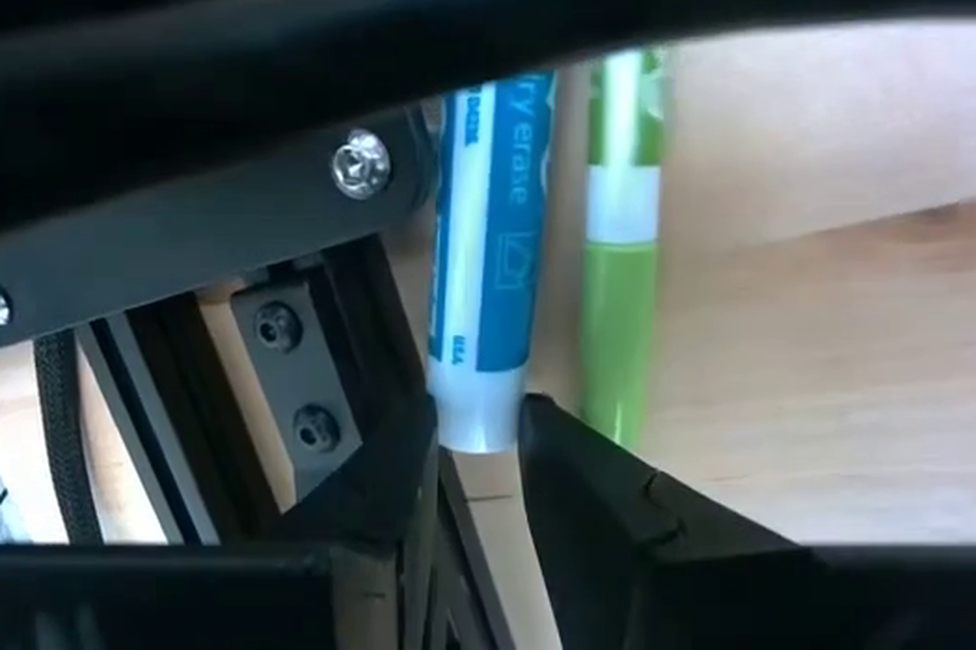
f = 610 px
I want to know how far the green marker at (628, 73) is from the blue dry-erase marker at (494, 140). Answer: around 2.1 cm
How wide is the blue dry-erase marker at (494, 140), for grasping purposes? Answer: around 1.6 cm
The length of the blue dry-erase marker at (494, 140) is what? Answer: around 5.8 cm
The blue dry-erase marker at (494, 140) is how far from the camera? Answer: around 8.5 cm
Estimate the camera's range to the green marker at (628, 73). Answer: around 8.5 cm
